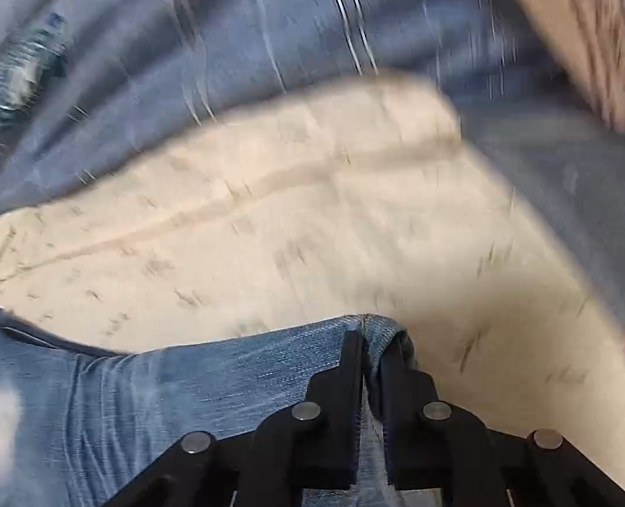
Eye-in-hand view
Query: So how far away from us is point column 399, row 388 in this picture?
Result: 84 millimeters or so.
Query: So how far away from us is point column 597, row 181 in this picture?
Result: 187 millimeters or so.
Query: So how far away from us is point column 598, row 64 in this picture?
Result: 171 millimeters or so.
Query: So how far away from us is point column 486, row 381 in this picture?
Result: 137 millimeters or so.
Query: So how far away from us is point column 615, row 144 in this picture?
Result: 208 millimeters or so.
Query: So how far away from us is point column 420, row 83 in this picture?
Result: 253 millimeters or so.
